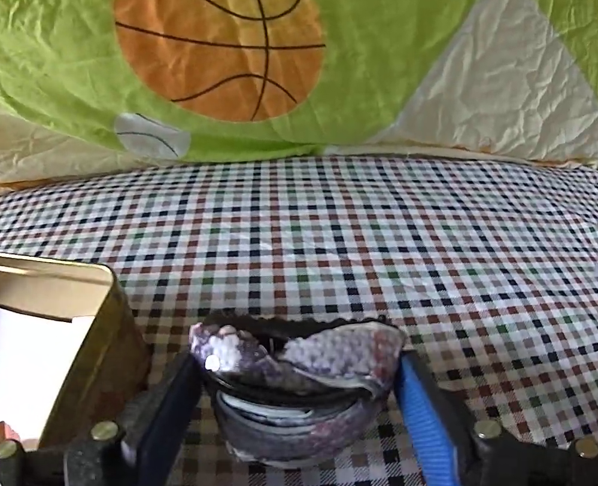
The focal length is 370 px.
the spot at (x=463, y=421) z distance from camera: 3 inches
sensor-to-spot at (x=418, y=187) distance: 12 inches
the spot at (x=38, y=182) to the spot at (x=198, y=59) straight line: 8 inches
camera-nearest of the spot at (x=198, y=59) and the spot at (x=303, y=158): The spot at (x=198, y=59)
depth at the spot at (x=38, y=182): 12 inches
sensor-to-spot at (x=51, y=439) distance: 3 inches
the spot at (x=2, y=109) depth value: 9 inches
